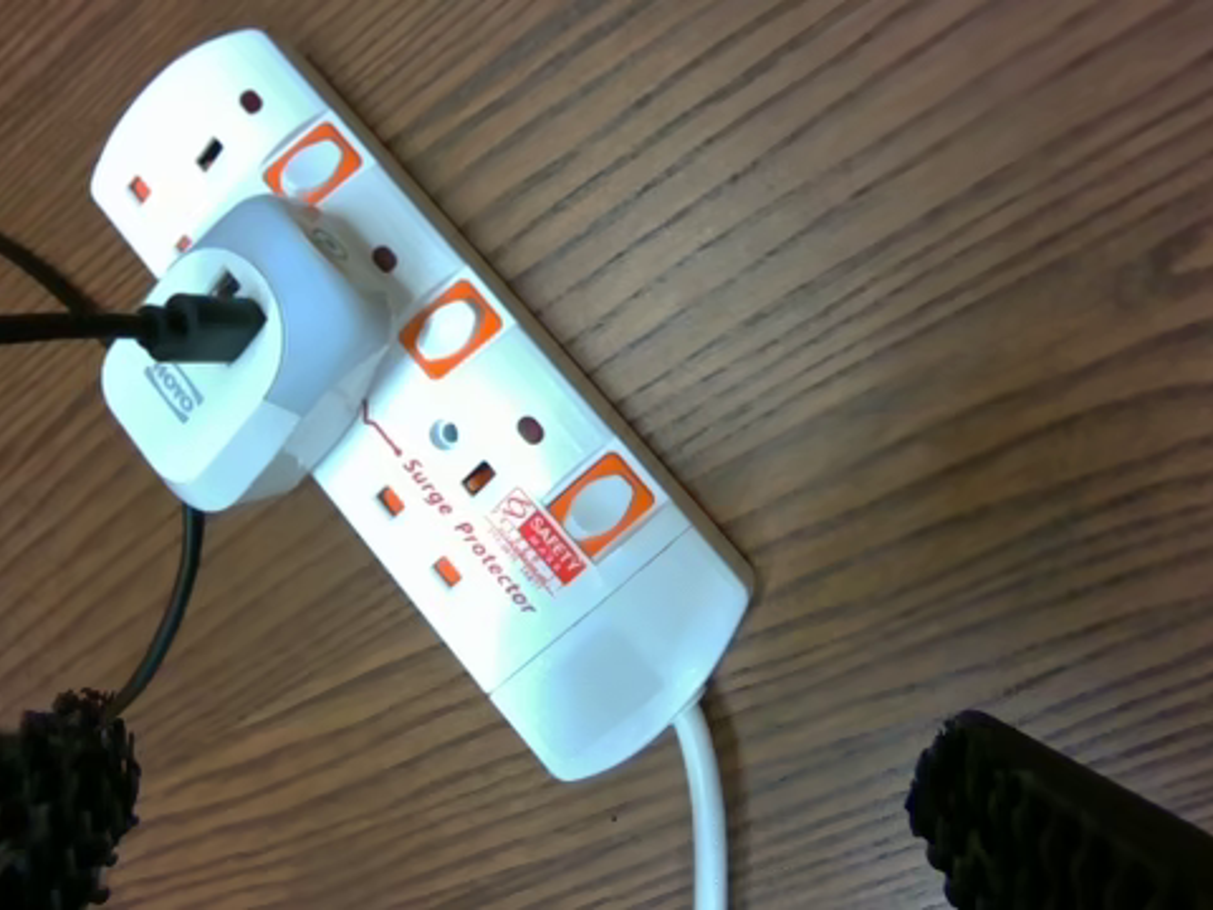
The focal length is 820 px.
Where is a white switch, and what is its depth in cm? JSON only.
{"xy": [597, 509], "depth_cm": 18.7}
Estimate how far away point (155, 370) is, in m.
0.179
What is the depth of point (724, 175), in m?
0.193
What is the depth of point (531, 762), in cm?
22.5
